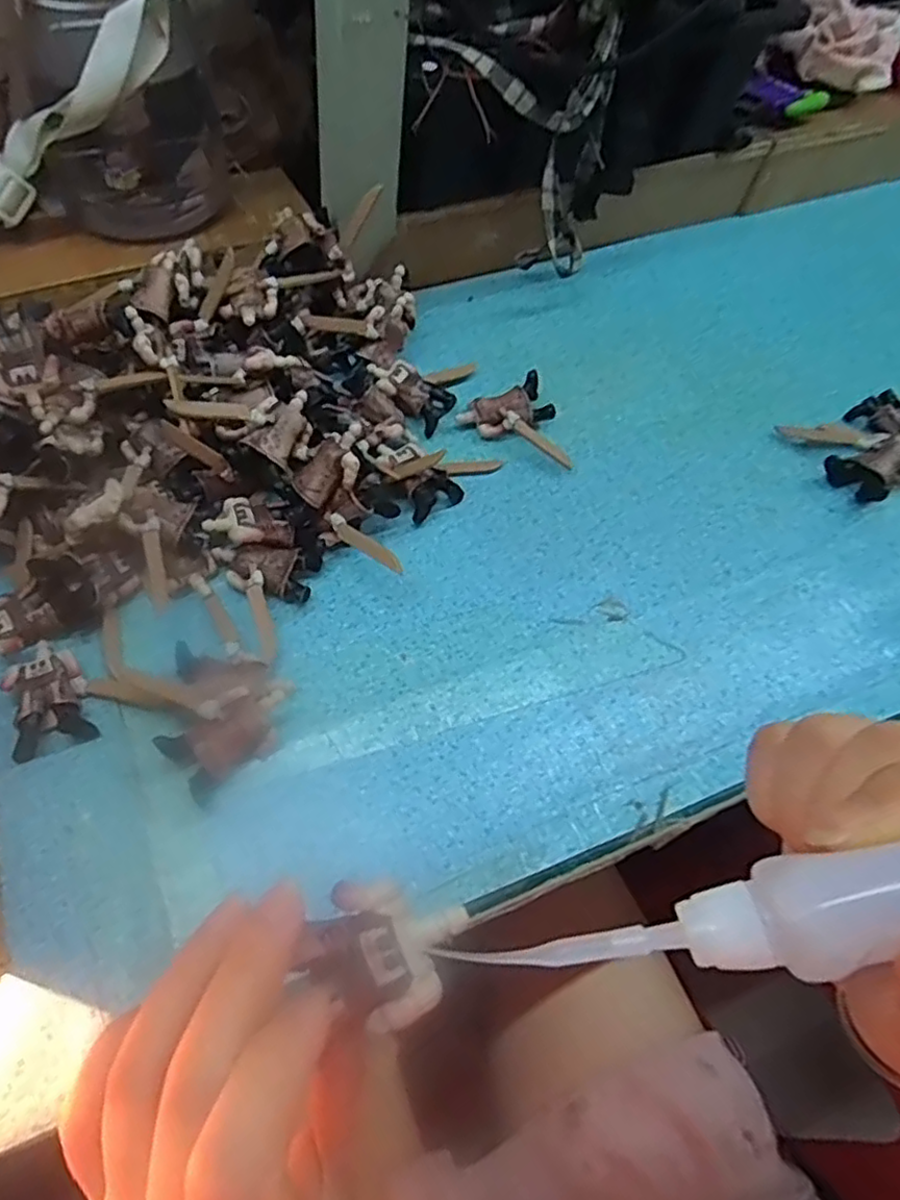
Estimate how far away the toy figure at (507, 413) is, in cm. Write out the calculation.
Opposite edges: (527, 372), (572, 467)
Physical span ~ 6.9 cm
Span in the image = sqrt((572 - 527)**2 + (467 - 372)**2) = 105 px
Focal length ~ 680 px
Depth = focal length * physical span / span in the image = 680 * 6.9 / 105 = 44.7 cm
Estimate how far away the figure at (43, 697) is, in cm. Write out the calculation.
Opposite edges: (45, 644), (71, 740)
Physical span ~ 5.0 cm
Span in the image = sqrt((71 - 45)**2 + (740 - 644)**2) = 99 px
Depth = focal length * physical span / span in the image = 680 * 5.0 / 99 = 34.3 cm
